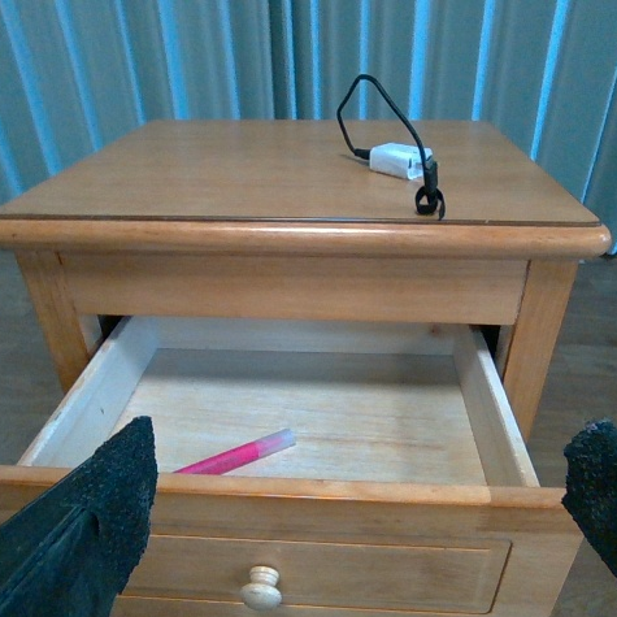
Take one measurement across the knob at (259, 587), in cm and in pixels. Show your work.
Physical span ≈ 2.2 cm
Endpoints: (242, 587), (278, 587)
Apparent span = 278 - 242 = 36 px
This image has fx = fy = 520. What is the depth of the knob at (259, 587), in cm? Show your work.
Depth = focal length × physical span / apparent span = 520 × 2.2 / 36 = 31.8 cm
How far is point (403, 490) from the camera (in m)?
0.285
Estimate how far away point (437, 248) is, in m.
0.378
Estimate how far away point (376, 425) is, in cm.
47.5
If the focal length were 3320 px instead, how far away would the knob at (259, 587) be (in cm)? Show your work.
Depth = focal length × physical span / apparent span = 3320 × 2.2 / 36 = 202.9 cm
